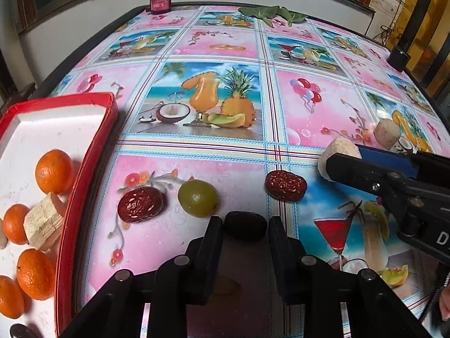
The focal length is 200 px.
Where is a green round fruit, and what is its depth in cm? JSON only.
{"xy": [198, 198], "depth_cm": 12.0}
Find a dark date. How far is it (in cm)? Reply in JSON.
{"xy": [245, 225], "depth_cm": 11.9}
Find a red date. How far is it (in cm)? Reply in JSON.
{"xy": [141, 204], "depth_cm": 11.3}
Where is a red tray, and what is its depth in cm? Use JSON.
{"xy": [92, 166], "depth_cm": 11.9}
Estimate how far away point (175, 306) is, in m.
0.048
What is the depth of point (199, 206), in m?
0.119
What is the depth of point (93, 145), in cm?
11.6
